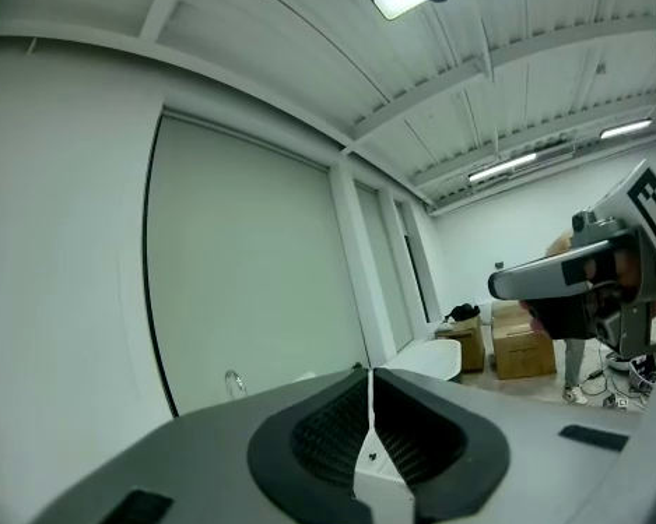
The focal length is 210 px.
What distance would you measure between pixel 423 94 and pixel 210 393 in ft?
8.346

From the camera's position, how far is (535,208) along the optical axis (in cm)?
288.1

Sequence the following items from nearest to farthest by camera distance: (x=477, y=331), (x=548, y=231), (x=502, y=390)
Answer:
(x=502, y=390) → (x=477, y=331) → (x=548, y=231)

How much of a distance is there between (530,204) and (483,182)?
1096 millimetres

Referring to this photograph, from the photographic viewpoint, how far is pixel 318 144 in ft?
5.884

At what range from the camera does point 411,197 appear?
136.06 inches

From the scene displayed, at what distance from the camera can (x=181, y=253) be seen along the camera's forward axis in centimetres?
100.6

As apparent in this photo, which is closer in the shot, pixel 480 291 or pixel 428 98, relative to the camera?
pixel 428 98

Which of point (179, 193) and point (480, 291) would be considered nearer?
point (179, 193)

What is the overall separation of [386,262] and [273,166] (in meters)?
1.646

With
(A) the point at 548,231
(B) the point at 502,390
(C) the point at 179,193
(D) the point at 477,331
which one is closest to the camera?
(C) the point at 179,193

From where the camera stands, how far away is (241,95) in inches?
50.02

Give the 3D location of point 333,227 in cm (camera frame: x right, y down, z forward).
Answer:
(4.7, -32.5, 195.9)

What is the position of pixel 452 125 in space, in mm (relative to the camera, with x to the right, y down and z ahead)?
(1386, -1660, 1974)

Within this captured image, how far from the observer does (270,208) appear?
4.906 feet

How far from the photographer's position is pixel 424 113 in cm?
181.7

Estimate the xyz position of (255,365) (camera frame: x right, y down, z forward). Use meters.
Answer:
(-0.420, 0.565, 1.104)

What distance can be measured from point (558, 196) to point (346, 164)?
4.239 metres

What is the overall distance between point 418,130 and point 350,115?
2.873 feet

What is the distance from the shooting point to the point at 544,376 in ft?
3.705

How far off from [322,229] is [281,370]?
1151mm

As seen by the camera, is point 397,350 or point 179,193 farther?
point 397,350

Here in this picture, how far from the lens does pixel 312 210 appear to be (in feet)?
5.949
